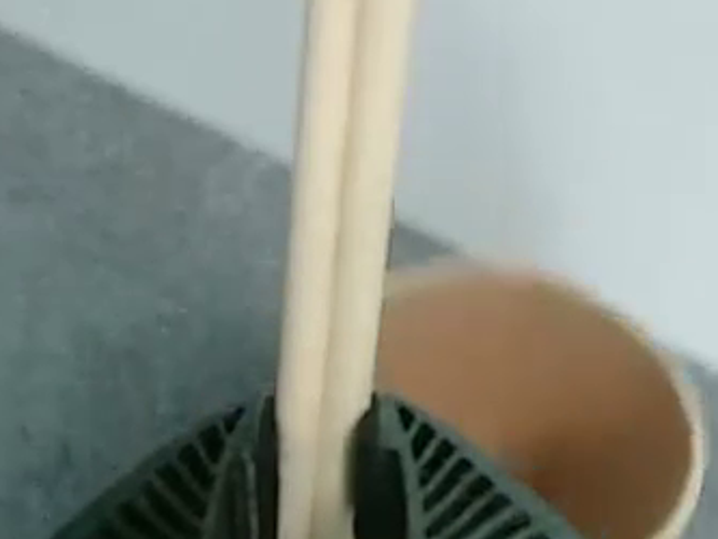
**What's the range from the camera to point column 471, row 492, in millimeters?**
Roughly 108 millimeters

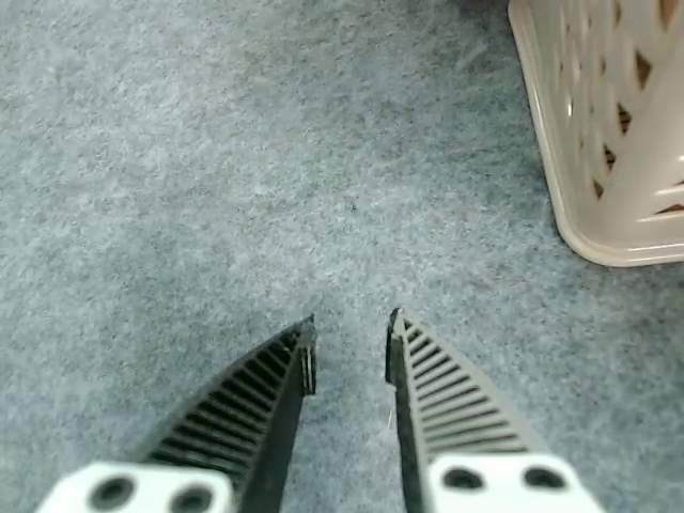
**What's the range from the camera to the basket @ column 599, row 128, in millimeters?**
Roughly 127 millimeters

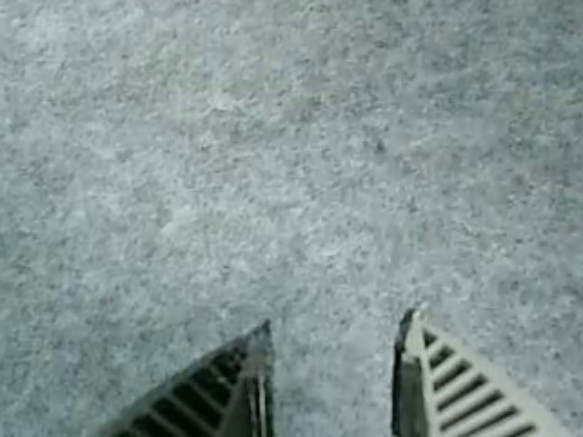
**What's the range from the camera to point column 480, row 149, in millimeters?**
Roughly 185 millimeters

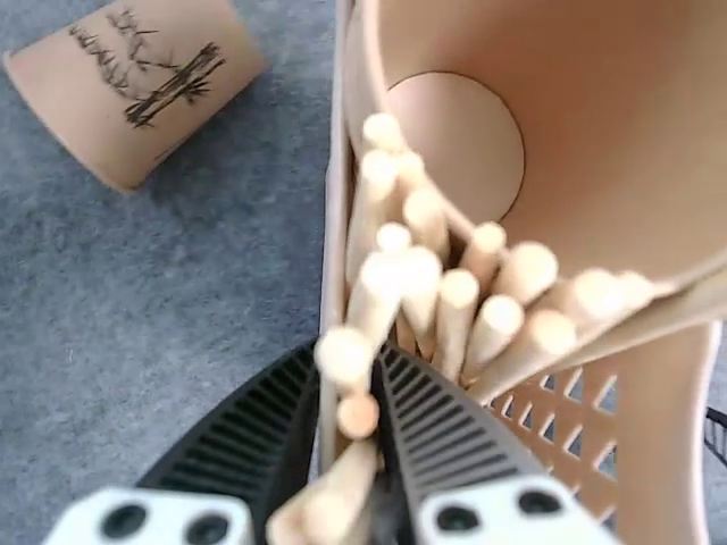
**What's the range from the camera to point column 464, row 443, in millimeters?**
Roughly 90 millimeters

